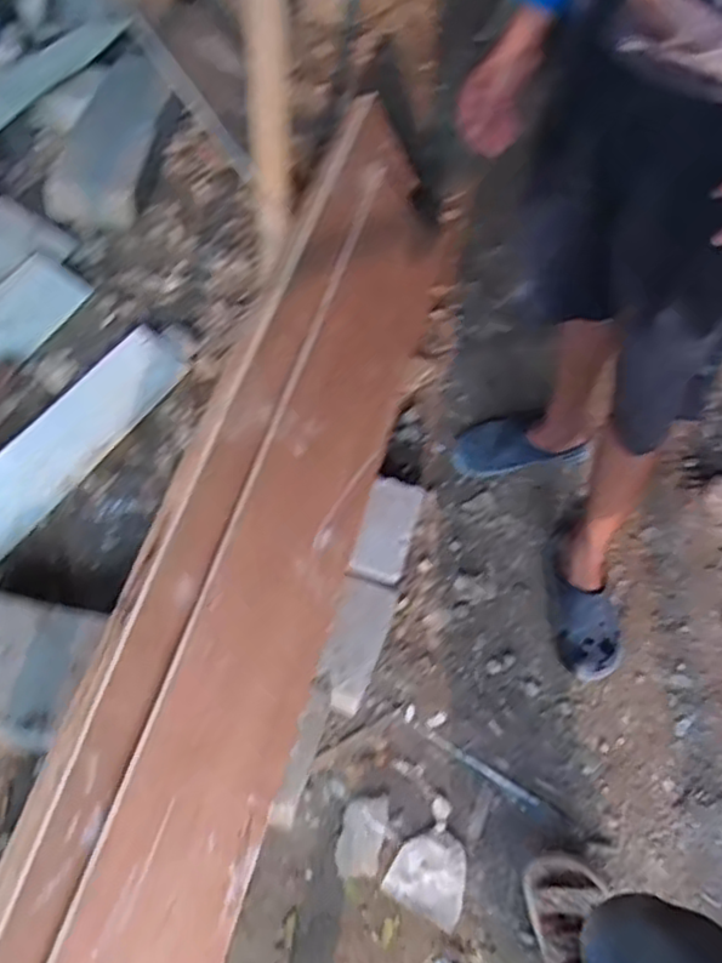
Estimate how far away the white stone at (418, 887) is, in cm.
117.0
